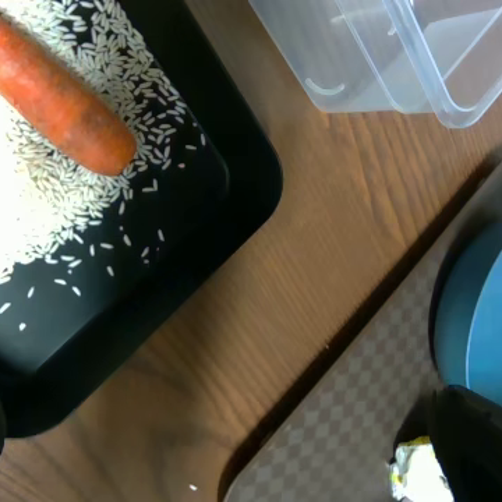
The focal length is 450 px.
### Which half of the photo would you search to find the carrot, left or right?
left

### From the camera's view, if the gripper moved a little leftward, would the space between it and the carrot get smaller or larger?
smaller

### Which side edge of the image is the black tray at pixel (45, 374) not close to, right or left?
right

